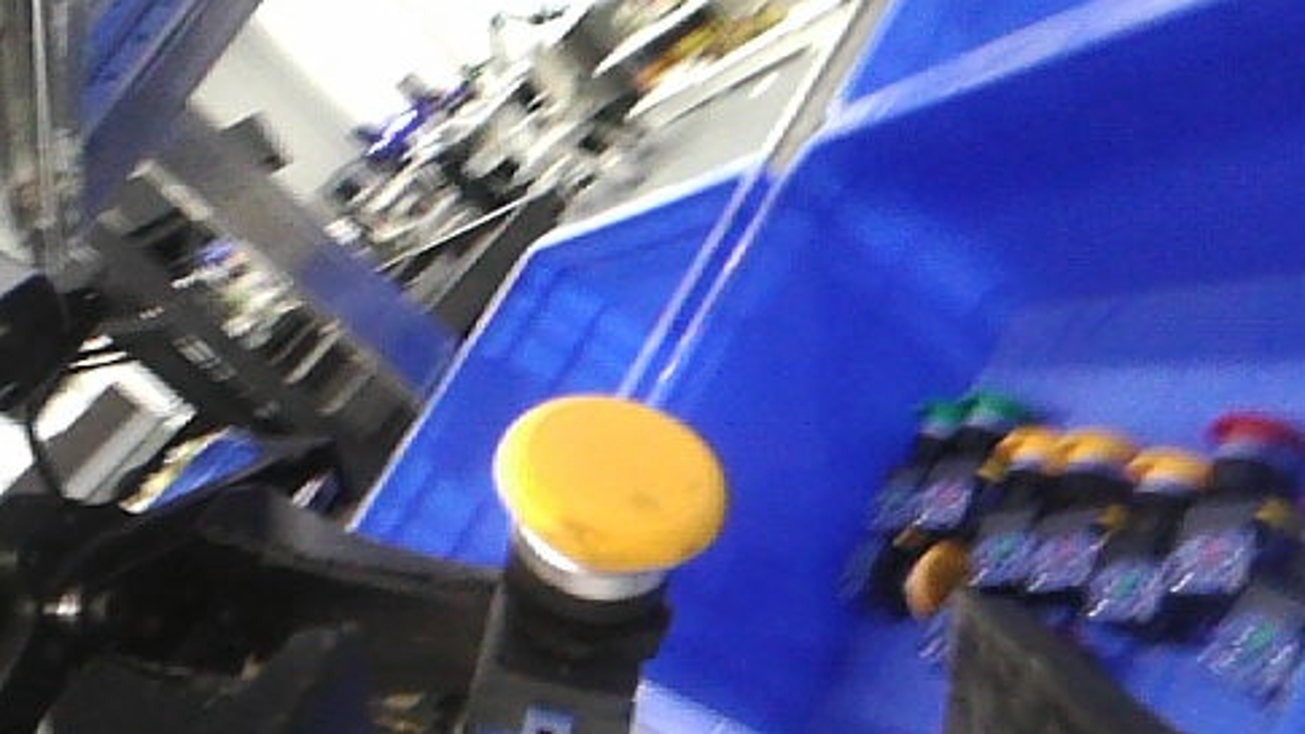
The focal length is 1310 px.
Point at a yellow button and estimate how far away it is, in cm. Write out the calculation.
Position in the image: (604, 479)
Opposite edges: (496, 483), (725, 483)
Span in pixels = 725 - 496 = 229 px
True span ≈ 3.6 cm
Depth = focal length × true span / span in pixels = 1310 × 3.6 / 229 = 20.6 cm
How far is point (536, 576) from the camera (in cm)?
20.8
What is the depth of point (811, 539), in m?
0.68
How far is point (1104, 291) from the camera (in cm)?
66.1
